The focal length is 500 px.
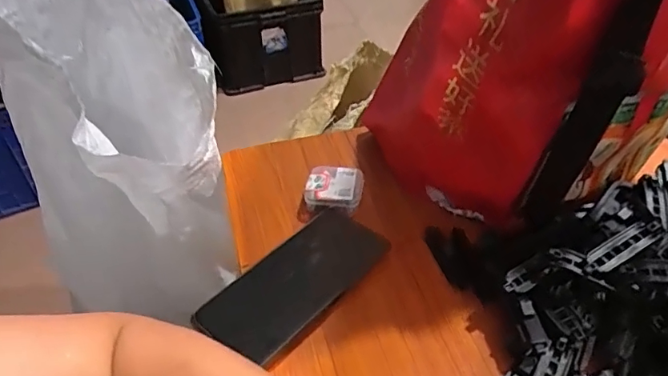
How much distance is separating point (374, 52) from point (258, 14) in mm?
1100

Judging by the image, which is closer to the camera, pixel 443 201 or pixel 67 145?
pixel 443 201

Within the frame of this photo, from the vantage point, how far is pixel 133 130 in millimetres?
704

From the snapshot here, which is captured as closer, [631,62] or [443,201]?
[631,62]

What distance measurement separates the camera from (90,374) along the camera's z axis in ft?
0.811

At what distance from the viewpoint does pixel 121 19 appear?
648 mm

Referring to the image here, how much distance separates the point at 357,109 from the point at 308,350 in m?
0.486

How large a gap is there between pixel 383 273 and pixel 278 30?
1641 mm

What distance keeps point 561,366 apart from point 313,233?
22.8 centimetres

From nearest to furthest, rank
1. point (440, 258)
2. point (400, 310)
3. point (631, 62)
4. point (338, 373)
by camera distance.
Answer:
point (631, 62)
point (338, 373)
point (400, 310)
point (440, 258)

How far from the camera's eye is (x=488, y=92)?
366 mm

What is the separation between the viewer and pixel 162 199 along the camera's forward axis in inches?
20.34

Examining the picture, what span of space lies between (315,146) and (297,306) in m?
0.240

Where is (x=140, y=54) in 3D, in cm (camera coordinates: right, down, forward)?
(-27.0, -18.7, 69.3)

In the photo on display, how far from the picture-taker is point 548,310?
1.207 ft

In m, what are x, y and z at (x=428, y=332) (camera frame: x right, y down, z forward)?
(0.074, 0.113, 0.389)

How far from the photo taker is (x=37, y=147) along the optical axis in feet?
2.022

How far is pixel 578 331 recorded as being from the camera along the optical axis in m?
0.352

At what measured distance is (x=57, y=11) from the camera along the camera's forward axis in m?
0.592

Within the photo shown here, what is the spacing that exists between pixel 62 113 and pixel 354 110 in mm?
412

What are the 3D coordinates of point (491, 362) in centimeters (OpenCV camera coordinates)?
(11.6, 12.9, 36.7)

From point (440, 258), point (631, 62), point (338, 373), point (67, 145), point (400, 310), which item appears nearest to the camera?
point (631, 62)

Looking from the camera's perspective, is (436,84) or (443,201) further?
(443,201)
